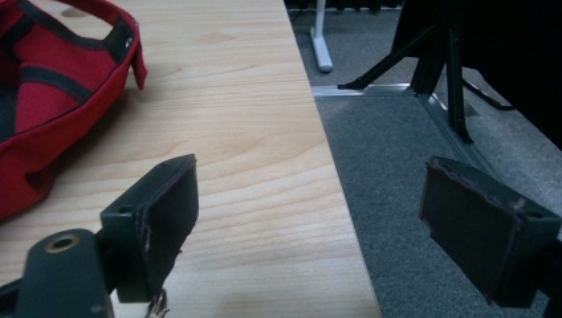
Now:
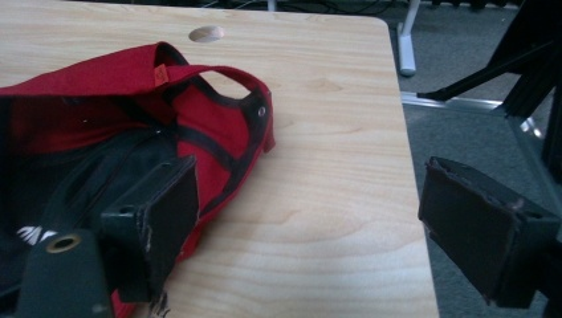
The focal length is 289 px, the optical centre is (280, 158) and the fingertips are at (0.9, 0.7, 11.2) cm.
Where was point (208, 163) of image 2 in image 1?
[60, 100]
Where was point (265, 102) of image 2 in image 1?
[131, 32]
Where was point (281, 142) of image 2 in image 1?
[167, 86]
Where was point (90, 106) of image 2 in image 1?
out of view
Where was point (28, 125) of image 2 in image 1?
out of view
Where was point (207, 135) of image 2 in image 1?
[59, 74]
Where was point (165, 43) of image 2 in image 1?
out of view
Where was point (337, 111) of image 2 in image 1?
[230, 55]
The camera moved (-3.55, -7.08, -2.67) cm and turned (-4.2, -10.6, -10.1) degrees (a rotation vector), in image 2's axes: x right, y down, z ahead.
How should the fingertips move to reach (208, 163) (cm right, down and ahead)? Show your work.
Same point in image 1: (60, 100)
Lens distortion: small
Corrected for the turn = (60, 100) rotated by (4.2, 10.6, 10.1) degrees = (145, 55)
Parallax in y = 55 - 163 = -108 px
Pixels from centre = 55 - 158 = -103 px
Depth = (focal length * move down - pixels from centre * move ahead) / parallax = (289 * (-7.08) - (-103) * (-2.67)) / (-108) = (-2046.12 - 275.01) / (-108) = -2321.13 / (-108) = 21.5 cm
Right of the camera = (x - centre x) * depth / focal length = (208 - 280) * 21.5 / 289 = -5.4 cm
Down from the camera = (y - centre y) * depth / focal length = (163 - 158) * 21.5 / 289 = 0.4 cm
Offset = (right, down, depth) - fingertips = (-5.4, 0.4, 21.5) - (0.9, 0.7, 11.2) = (-6.3, -0.3, 10.3) cm
Between the fingers? no
